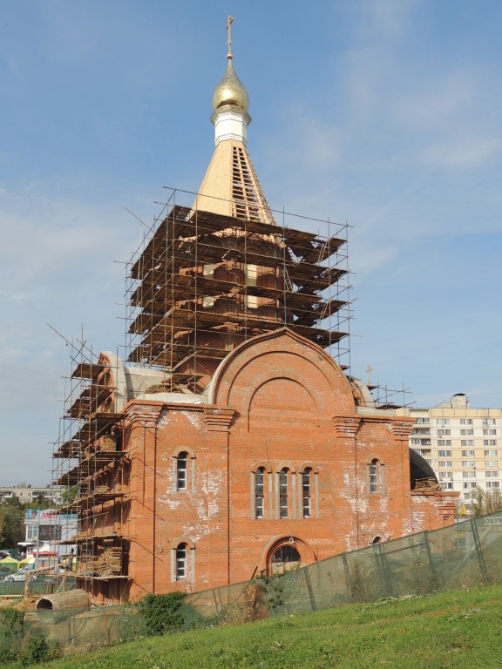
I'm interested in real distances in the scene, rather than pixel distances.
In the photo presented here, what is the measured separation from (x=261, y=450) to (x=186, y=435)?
114 inches

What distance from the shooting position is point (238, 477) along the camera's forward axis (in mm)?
25953

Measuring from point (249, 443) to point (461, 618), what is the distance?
45.4 ft

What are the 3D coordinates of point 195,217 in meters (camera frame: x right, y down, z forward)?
(-2.12, -4.49, 28.86)

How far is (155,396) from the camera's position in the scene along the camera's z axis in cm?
2589

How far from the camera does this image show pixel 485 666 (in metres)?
11.1

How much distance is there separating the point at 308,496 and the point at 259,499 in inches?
79.4

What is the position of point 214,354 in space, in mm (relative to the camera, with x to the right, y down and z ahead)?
(-1393, 789, 28984)

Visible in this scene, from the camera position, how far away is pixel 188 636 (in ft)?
56.4

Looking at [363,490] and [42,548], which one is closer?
[363,490]

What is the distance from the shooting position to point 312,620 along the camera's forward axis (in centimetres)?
1633

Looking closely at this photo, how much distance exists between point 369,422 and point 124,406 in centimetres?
944

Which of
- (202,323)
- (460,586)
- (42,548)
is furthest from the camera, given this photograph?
(42,548)

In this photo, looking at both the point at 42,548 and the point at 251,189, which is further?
the point at 42,548

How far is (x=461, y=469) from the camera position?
3078 inches

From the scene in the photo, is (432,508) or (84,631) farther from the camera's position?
(432,508)

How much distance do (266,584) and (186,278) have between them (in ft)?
43.3

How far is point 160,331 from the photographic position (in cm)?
3019

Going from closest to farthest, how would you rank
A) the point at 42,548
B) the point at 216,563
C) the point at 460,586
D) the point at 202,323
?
1. the point at 460,586
2. the point at 216,563
3. the point at 202,323
4. the point at 42,548

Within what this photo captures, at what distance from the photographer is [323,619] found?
16.2m

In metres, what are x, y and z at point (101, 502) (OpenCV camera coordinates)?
(-5.47, 6.14, 27.56)

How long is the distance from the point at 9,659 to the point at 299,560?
11.8 metres

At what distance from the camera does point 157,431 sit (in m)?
25.1
